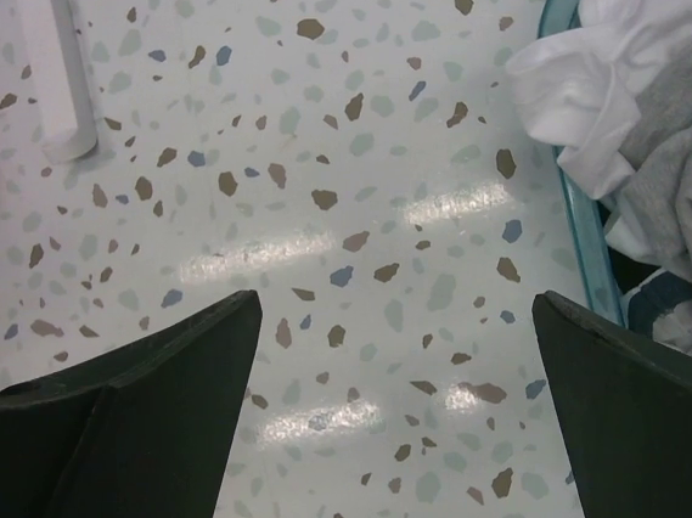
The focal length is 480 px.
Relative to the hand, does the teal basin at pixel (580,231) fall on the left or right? right
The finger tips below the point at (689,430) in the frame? no
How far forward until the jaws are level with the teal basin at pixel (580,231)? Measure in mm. 72 millimetres
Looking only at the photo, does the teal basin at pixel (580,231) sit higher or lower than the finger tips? higher
